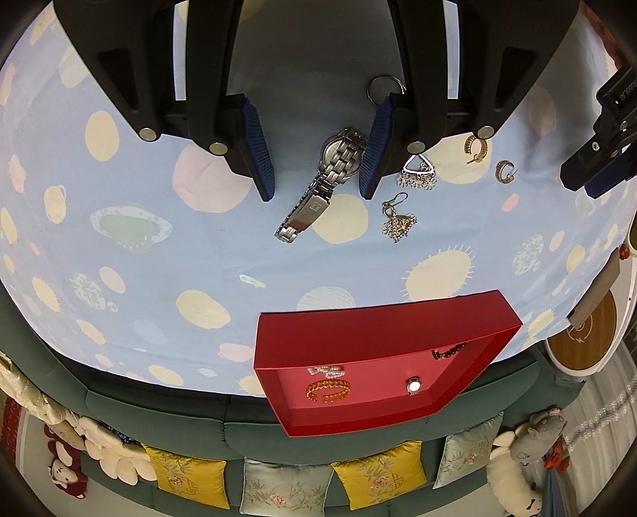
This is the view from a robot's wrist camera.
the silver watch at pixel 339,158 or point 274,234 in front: silver watch at pixel 339,158
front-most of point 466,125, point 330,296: point 466,125
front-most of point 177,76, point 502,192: point 177,76
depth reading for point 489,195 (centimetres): 14.2
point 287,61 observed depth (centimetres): 9.0
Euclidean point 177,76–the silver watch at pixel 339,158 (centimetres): 10.1
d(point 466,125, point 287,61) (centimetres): 8.7
